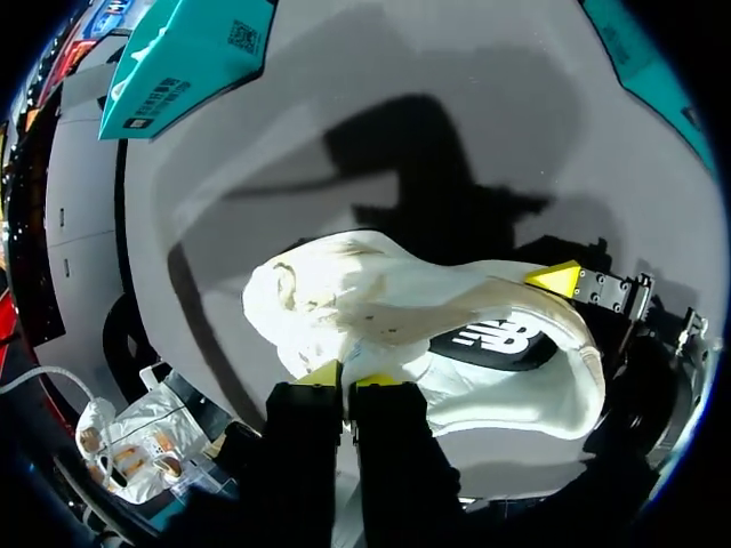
the spot at x=552, y=331 compared to the spot at x=198, y=127, nearer ... the spot at x=552, y=331
greater camera distance (the spot at x=190, y=107, the spot at x=358, y=81) ... the spot at x=190, y=107
Distance (the spot at x=198, y=127, the spot at x=552, y=331) ... 445 millimetres
depth order the spot at x=462, y=352 vs the spot at x=369, y=185 - farther ... the spot at x=369, y=185
the spot at x=519, y=126 camera range ... 129 millimetres
d(the spot at x=369, y=185, the spot at x=190, y=107) ... 335 millimetres
